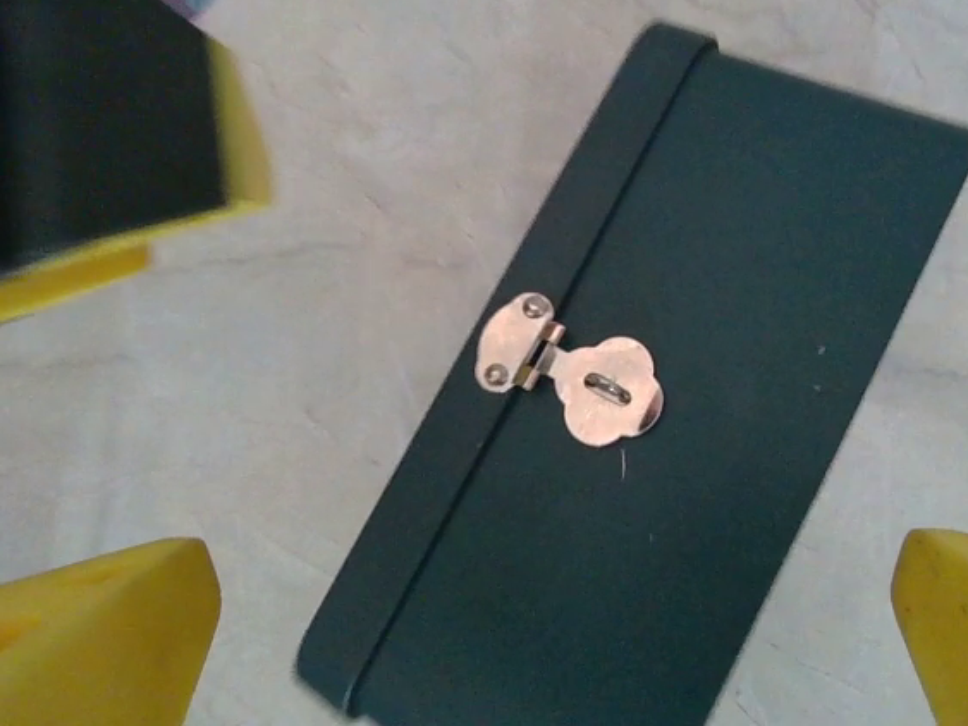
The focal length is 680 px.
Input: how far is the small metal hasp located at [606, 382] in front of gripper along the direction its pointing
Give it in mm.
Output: 49 mm along the approach axis.
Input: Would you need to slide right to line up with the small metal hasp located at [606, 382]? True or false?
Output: true
